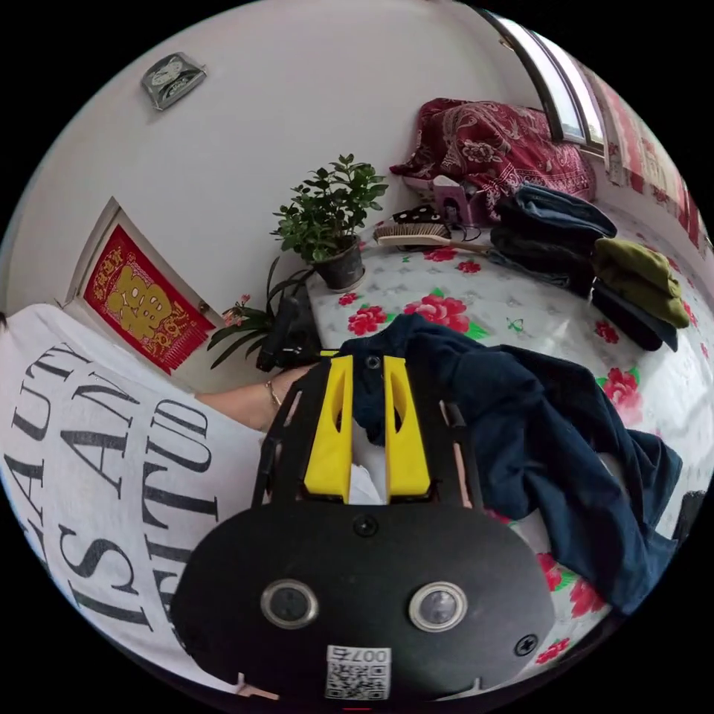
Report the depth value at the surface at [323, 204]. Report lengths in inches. 22.3 in
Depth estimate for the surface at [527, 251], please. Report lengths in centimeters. 43.2 cm
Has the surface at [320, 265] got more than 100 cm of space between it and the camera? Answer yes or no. no
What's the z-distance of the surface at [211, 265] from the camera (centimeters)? 75.9 cm
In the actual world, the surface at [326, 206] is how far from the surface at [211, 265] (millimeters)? 599 mm
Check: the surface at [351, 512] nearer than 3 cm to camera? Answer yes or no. no
